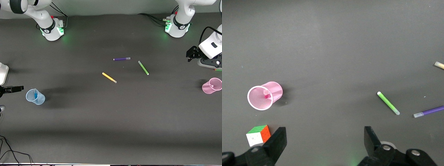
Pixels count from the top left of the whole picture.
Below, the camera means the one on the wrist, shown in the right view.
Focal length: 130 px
[request] I want to know how far the table at (325, 138) is from the camera.
[reply] About 0.603 metres.
[request] i need the depth for the colour cube at (258, 135)
[reply] Roughly 0.537 metres.
[request] Where along the depth axis is pixel (266, 120), counting from the camera?
[reply] 0.588 metres, roughly.
[request] distance from camera to pixel (365, 32)?
[reply] Around 0.497 metres.
